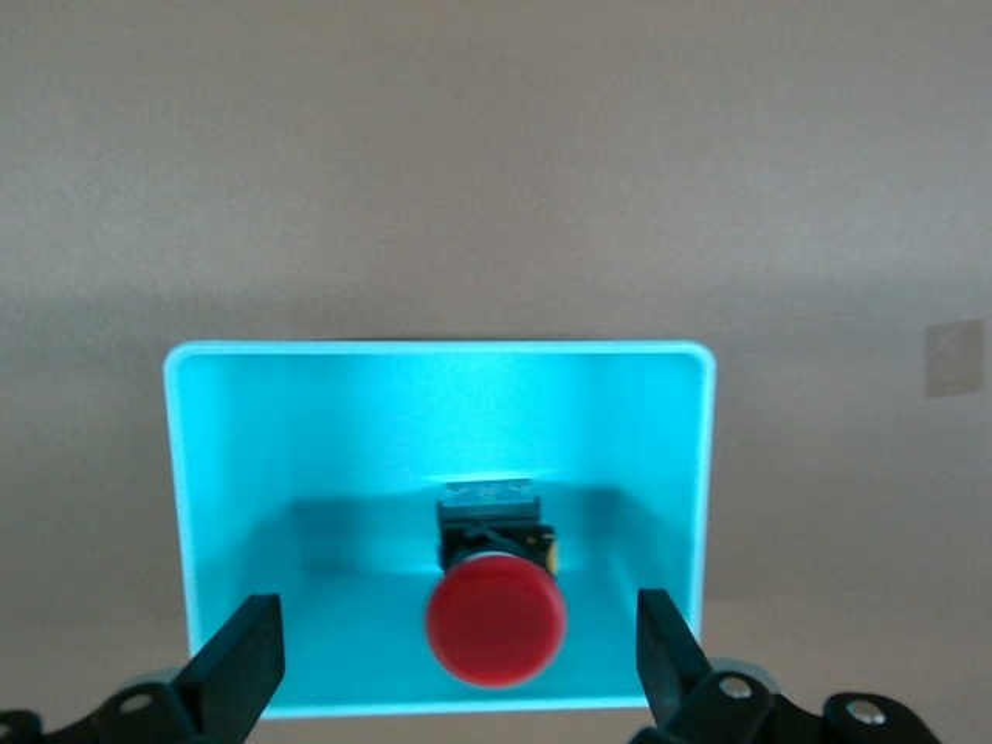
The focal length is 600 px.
Lining up the fingers on the blue bin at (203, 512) means moving them 2.9 in left and 1.0 in up.
The approach-axis offset between the TCP and the blue bin is 0.2 in.
